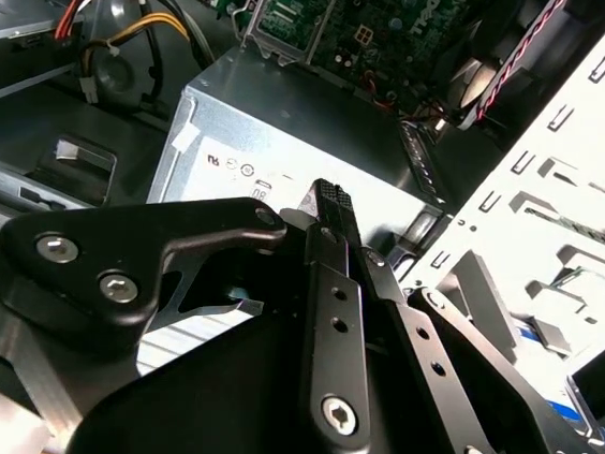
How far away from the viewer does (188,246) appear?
9.0cm

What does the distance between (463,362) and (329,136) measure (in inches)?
5.83

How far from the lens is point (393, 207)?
216 millimetres

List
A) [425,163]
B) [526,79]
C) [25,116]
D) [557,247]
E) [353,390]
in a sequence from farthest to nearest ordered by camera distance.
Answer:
[557,247]
[25,116]
[425,163]
[526,79]
[353,390]

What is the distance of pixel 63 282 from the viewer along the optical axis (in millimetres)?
67

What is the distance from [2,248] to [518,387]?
10.4 centimetres

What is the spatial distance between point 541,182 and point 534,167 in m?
0.208

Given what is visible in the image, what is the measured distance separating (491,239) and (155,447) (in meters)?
0.396

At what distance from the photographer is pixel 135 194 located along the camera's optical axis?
26.0 cm

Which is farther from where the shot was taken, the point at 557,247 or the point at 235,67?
the point at 557,247

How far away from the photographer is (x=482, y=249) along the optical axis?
1.328 feet

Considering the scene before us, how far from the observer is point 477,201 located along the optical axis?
0.195 m

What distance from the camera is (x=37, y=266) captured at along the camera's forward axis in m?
0.067

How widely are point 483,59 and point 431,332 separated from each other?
173 millimetres

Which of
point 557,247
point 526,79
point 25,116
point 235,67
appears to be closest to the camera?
point 526,79

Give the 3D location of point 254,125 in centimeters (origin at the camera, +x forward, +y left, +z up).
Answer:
(19.9, 2.2, 4.7)

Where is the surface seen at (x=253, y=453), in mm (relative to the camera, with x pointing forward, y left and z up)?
(61, 7, -33)

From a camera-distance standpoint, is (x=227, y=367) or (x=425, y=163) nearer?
(x=227, y=367)

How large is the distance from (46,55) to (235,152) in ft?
0.577

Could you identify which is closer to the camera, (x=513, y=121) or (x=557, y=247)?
(x=513, y=121)

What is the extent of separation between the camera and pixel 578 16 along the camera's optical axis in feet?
0.543

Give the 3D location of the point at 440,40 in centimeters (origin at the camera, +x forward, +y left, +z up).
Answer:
(30.2, -9.8, 13.3)

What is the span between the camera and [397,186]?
21.3 centimetres
